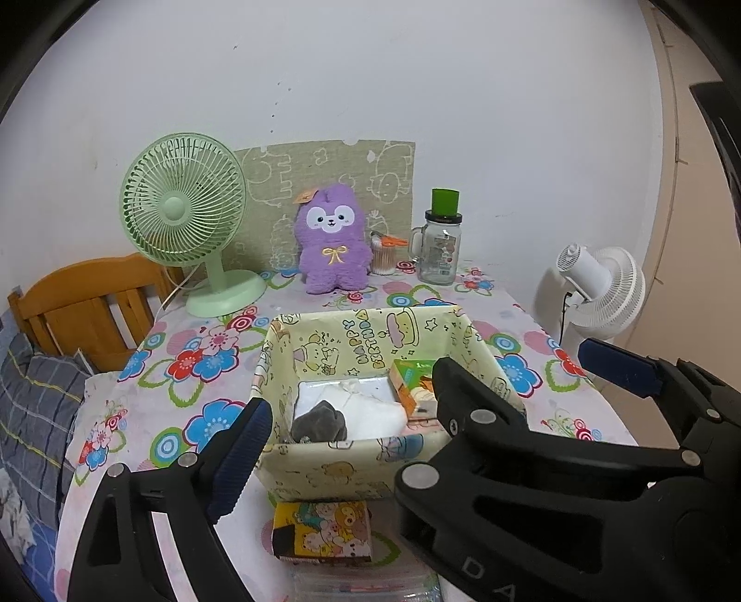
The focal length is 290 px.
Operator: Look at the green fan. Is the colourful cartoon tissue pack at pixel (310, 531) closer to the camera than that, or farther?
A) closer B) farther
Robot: A
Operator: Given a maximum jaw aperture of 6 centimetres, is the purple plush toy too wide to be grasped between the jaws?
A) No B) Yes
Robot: B
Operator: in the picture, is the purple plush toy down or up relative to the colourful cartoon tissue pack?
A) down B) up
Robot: B
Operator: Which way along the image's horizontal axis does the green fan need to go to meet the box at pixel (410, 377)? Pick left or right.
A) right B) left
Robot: A
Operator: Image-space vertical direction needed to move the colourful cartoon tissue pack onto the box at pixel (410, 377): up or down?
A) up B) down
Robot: A
